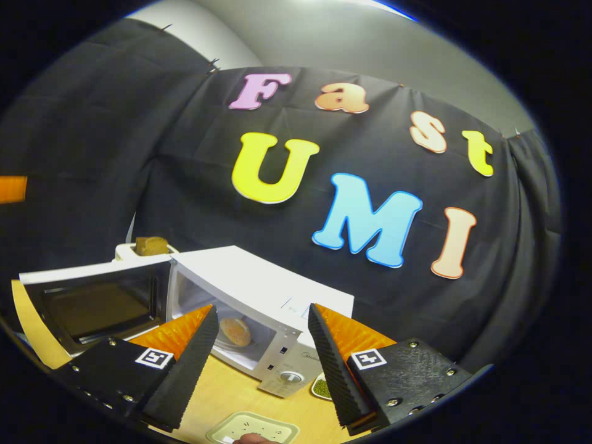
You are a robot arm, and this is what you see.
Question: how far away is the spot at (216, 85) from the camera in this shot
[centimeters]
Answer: 80.3 centimeters.

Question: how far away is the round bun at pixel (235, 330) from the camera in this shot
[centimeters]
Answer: 40.1 centimeters.

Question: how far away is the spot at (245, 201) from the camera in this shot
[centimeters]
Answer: 72.6 centimeters.

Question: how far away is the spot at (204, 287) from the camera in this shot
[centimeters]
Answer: 34.3 centimeters.

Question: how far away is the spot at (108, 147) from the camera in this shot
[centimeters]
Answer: 60.7 centimeters.

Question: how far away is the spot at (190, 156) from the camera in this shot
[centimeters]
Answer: 79.2 centimeters.

